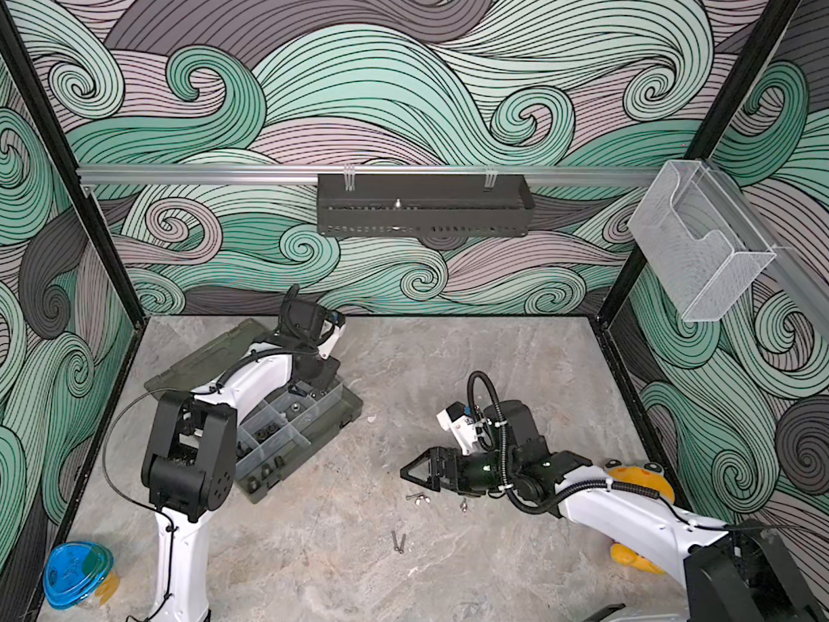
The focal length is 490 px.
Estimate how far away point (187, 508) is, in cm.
56.7
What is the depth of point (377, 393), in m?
1.086
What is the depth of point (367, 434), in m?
1.021
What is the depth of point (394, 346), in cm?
118.1
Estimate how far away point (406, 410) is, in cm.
106.1
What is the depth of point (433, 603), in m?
0.815
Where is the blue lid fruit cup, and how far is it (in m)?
(78, 574), 0.744 m
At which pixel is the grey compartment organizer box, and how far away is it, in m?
(295, 423), 0.978 m
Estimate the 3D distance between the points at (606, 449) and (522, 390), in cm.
20.4
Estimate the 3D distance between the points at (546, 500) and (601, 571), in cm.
33.4
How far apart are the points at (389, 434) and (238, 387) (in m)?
0.474
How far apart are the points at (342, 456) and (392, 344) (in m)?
0.325
